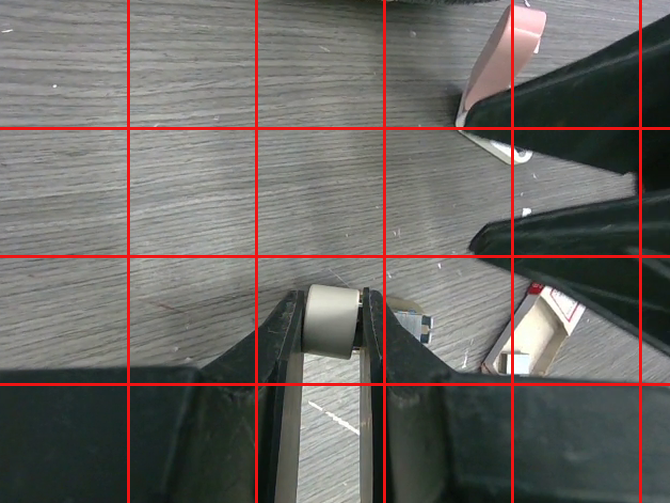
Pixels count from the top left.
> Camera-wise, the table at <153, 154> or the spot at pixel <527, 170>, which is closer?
The table at <153, 154>
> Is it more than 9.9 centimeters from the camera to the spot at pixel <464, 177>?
Yep
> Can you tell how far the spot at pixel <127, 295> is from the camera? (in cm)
Around 15.8 centimeters
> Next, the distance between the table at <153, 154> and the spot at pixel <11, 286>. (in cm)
Around 6.8 centimeters
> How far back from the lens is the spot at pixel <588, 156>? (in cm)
Around 15.8 centimeters
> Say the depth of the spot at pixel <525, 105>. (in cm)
Around 14.1 centimeters
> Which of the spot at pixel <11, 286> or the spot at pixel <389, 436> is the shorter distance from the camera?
The spot at pixel <389, 436>
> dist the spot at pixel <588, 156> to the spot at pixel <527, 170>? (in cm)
Around 12.2 centimeters
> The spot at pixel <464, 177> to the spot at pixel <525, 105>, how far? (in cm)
Around 10.6 centimeters
